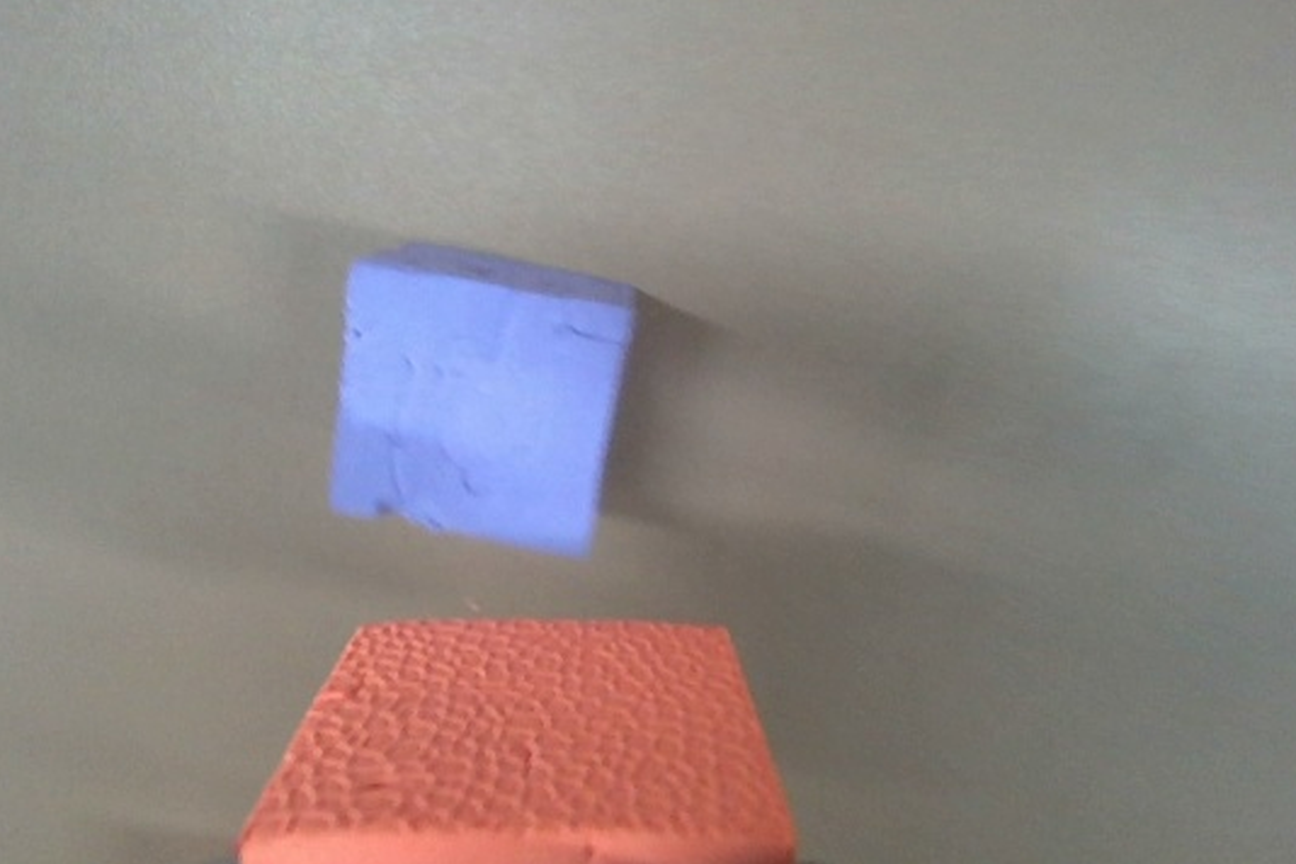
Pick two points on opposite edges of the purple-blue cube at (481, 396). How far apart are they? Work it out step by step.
Actual size: about 6.1 cm
Opposite edges: (339, 370), (611, 421)
Apparent size = sqrt((611 - 339)^2 + (421 - 370)^2) = 277 px
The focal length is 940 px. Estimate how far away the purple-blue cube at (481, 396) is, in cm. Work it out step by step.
Depth = focal length * actual size / apparent size = 940 * 6.1 / 277 = 20.7 cm
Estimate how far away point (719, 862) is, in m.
0.097
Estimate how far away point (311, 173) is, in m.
0.251
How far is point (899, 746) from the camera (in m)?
0.296
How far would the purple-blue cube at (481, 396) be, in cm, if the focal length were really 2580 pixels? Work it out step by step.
Depth = focal length * actual size / apparent size = 2580 * 6.1 / 277 = 56.8 cm
